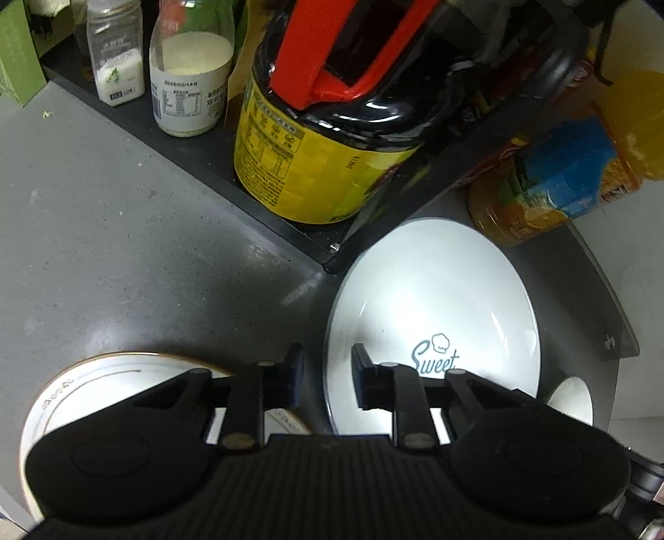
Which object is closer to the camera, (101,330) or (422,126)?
(422,126)

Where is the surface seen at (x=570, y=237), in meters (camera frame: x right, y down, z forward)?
(0.286, -0.047, 0.282)

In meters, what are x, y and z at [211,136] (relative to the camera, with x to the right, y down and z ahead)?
(-0.082, -0.098, 0.189)

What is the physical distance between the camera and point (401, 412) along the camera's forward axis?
2.85 inches

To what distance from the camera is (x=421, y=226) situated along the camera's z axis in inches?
7.73

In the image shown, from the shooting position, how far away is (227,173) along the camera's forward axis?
6.97 inches

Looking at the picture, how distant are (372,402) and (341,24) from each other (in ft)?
0.41

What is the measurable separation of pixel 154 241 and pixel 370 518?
0.18 m

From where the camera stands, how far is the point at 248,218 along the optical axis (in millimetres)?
195

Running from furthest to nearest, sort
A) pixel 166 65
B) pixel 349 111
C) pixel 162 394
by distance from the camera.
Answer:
pixel 166 65 → pixel 349 111 → pixel 162 394

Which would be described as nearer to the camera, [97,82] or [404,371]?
[404,371]

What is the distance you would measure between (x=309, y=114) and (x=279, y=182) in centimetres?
4.5

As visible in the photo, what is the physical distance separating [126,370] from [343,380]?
117 mm

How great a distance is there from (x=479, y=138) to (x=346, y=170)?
0.212ft

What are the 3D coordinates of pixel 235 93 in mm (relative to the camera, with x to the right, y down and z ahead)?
(-59, -115, 164)

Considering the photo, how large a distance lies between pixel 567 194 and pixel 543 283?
0.505ft

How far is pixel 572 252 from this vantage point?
0.29 metres

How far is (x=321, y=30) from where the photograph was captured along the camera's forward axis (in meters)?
0.07

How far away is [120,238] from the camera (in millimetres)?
162

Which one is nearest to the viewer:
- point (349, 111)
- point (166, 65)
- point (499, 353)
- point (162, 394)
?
point (162, 394)

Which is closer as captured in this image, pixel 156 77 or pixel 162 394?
pixel 162 394

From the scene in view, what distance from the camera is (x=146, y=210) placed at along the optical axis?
6.77 inches

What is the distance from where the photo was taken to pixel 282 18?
0.318 feet
